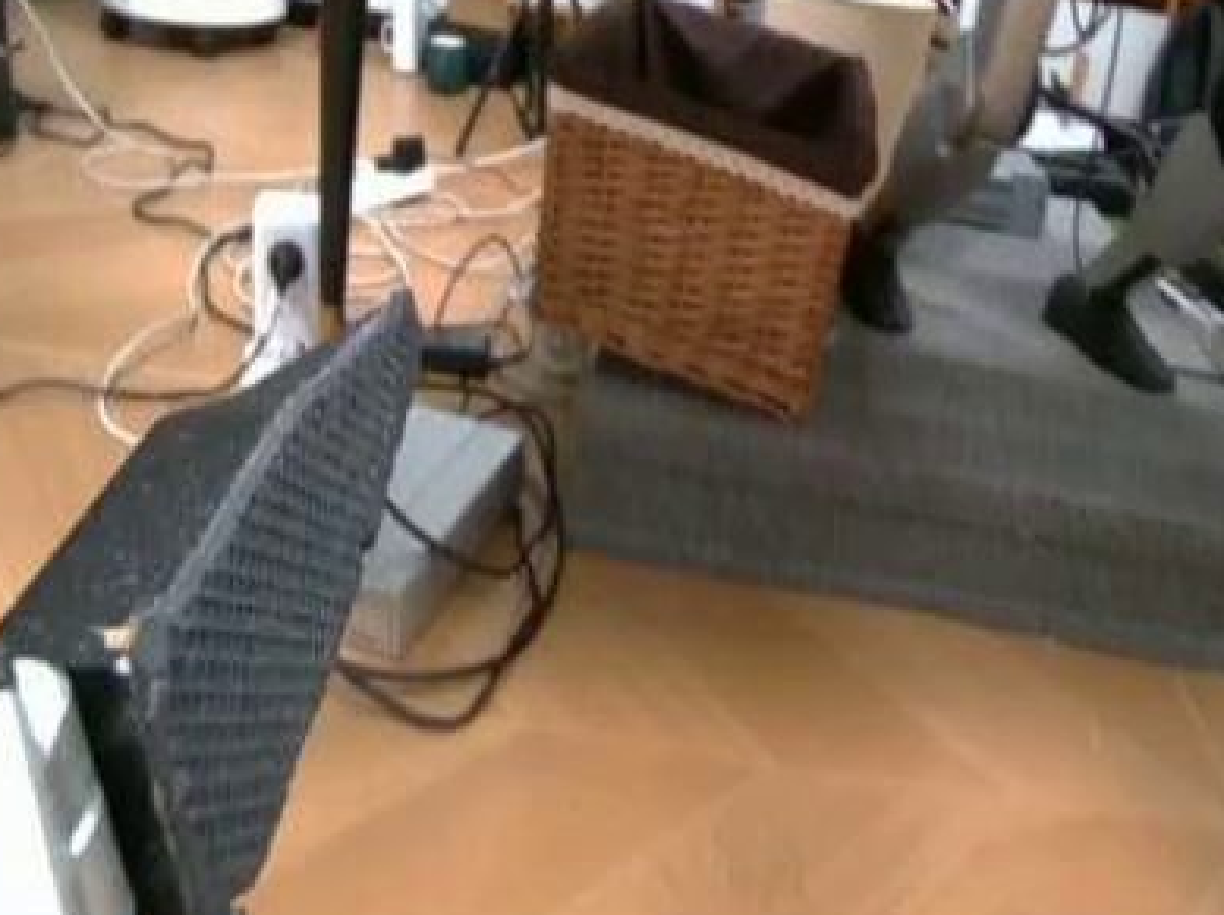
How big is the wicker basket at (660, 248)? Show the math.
Physical span: about 28.9 cm
Edge pixels: (543, 207), (831, 309)
Span in pixels = sqrt((831 - 543)^2 + (309 - 207)^2) = 306 px
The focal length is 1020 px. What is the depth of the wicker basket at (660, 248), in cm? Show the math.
Distance = focal length * physical span / span in pixels = 1020 * 28.9 / 306 = 96.3 cm
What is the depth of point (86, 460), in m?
1.00
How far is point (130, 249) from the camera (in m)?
1.40
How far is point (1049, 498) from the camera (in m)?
0.98
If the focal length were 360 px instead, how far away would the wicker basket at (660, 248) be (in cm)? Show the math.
Distance = focal length * physical span / span in pixels = 360 * 28.9 / 306 = 34.0 cm
